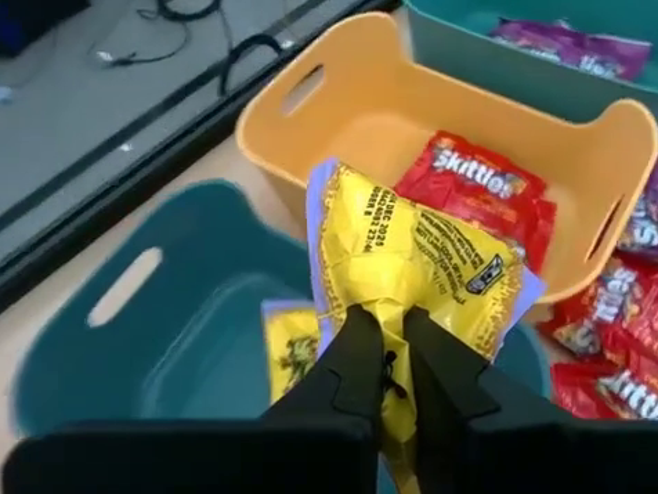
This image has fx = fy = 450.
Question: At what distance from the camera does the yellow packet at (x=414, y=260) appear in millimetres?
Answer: roughly 104 mm

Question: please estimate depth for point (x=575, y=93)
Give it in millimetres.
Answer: roughly 254 mm

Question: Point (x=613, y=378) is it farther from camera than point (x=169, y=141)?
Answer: nope

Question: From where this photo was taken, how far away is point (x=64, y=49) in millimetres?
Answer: roughly 1925 mm

